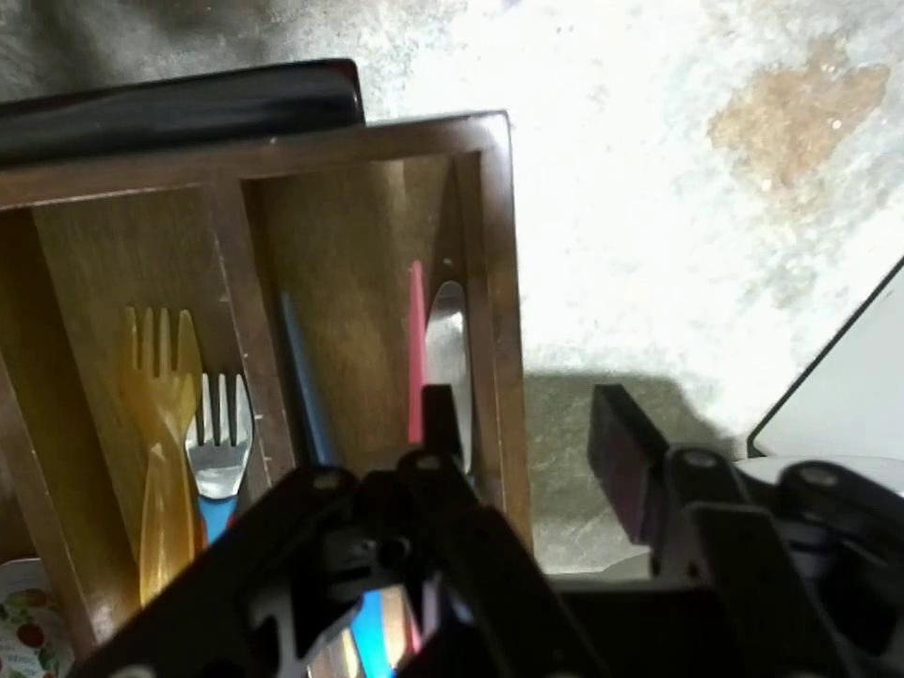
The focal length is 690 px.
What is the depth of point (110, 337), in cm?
22.9
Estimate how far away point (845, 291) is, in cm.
99.1
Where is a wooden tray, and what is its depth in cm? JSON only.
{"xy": [496, 208], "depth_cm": 18.0}
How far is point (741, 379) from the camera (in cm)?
101.1
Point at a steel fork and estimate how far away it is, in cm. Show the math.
Location: (220, 465)
Edge pixels: (185, 449), (245, 465)
Size in pixels = sqrt((245 - 185)^2 + (465 - 449)^2) = 62 px
Actual size ≈ 2.1 cm
Distance from the camera = focal length * actual size / size in pixels = 690 * 2.1 / 62 = 23.4 cm
